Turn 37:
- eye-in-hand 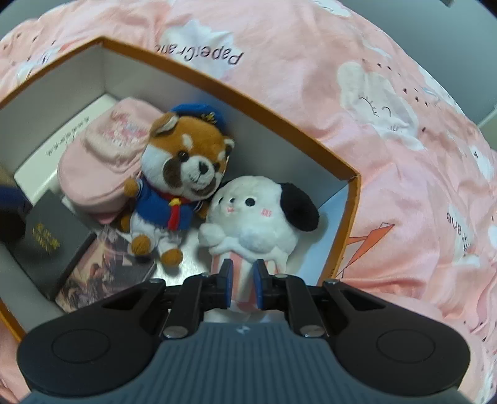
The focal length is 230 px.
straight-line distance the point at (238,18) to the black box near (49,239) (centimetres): 38
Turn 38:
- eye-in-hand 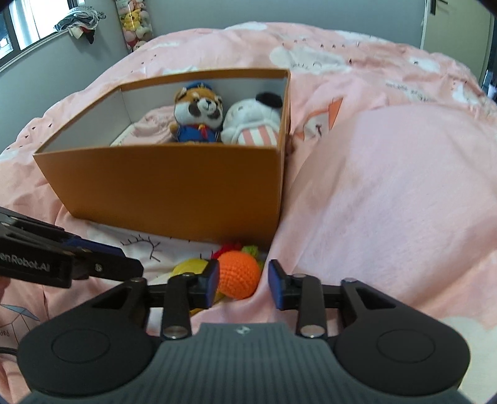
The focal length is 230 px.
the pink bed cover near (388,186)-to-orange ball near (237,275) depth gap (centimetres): 6
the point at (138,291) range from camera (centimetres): 8
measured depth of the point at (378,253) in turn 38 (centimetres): 11
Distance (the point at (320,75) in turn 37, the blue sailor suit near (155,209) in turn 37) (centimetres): 29
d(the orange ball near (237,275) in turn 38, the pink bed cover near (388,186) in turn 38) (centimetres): 13
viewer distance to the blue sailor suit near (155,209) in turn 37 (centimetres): 17
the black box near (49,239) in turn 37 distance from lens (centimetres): 15
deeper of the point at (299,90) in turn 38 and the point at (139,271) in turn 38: point at (299,90) in turn 38
